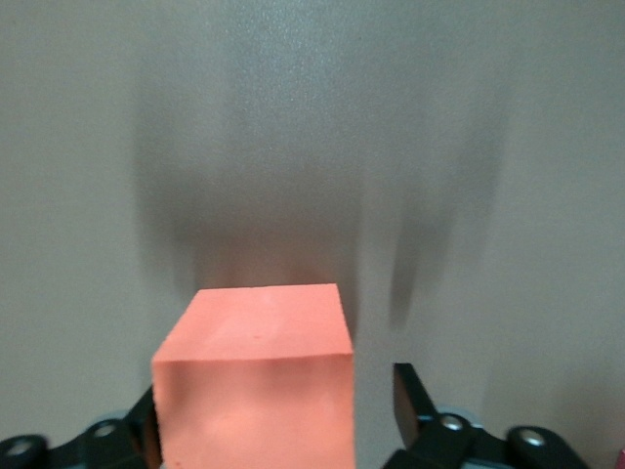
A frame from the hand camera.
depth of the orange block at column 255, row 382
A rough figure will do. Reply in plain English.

The distance from the camera to the orange block at column 255, row 382 is 11 cm.

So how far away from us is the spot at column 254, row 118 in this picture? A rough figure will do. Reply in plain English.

The spot at column 254, row 118 appears at a camera distance of 15 cm.

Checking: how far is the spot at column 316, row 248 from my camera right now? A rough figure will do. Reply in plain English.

In camera coordinates, the spot at column 316, row 248 has a depth of 17 cm.

